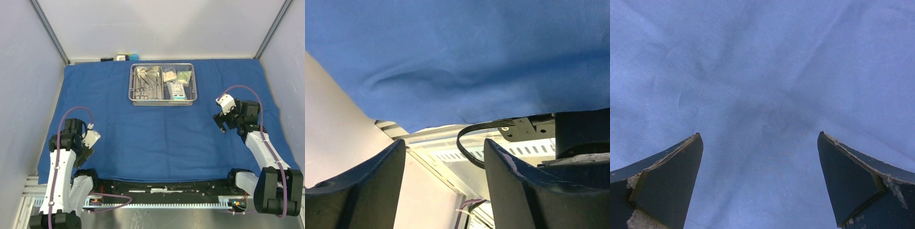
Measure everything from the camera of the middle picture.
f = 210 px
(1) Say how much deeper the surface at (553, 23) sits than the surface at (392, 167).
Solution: approx. 54 millimetres
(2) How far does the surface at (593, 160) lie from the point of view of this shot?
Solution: approx. 124 millimetres
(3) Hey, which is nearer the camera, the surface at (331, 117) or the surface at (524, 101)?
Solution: the surface at (524, 101)
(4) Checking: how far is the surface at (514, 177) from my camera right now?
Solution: approx. 80 millimetres
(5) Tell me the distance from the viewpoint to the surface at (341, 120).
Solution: approx. 323 millimetres
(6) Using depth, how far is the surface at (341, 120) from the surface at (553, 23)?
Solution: approx. 318 millimetres
